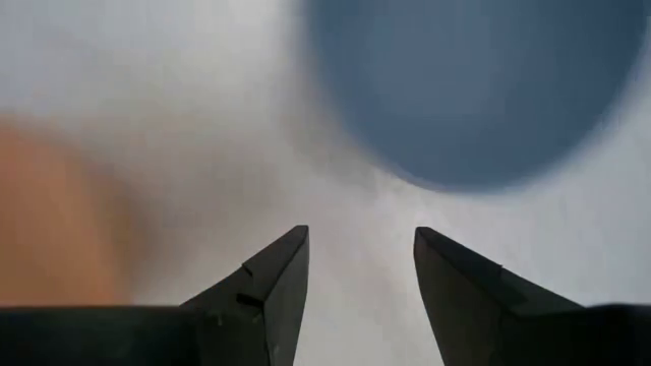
Query: For alignment with the orange bowl at pixel (51, 203), what lateral step should the arm take in cm? Return JSON. Use signs: + is right.
Result: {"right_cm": -16.1}
Query: For alignment with the blue bowl at pixel (478, 82), what lateral step should the arm take in cm? Return JSON. Positive means right.
Result: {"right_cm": 7.0}
Query: How far does the camera sit from the orange bowl at pixel (51, 203) in cm? Return JSON.
Result: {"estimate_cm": 17.7}
Query: Gripper-frame vertical error to the blue bowl at pixel (478, 82) in cm? Return JSON. Use signs: + is down.
Result: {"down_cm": -4.5}
